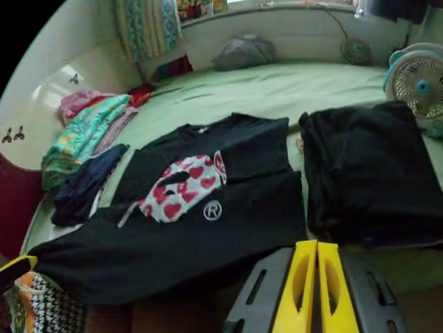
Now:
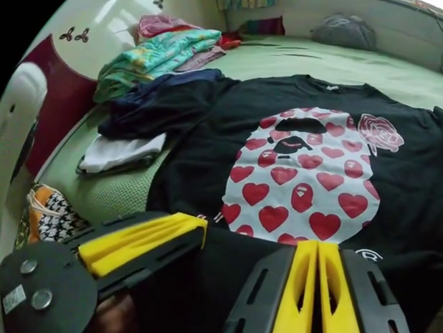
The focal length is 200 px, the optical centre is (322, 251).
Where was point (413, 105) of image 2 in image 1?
[279, 117]
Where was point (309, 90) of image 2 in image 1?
[186, 139]
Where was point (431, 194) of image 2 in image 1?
[259, 206]
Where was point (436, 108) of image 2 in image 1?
[288, 114]
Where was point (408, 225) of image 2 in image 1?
[232, 241]
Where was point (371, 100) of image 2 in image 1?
[235, 128]
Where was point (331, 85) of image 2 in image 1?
[203, 128]
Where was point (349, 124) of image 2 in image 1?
[206, 166]
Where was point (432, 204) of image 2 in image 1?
[257, 215]
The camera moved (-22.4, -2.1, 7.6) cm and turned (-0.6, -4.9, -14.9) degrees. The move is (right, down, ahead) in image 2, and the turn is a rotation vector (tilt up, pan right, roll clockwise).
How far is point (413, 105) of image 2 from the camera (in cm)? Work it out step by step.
In image 1: (279, 117)
Lens distortion: too large to triangulate
Depth by eye ≈ 42.5 cm
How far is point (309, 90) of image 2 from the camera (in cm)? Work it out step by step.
In image 1: (186, 139)
Lens distortion: too large to triangulate
Depth by eye ≈ 38.9 cm
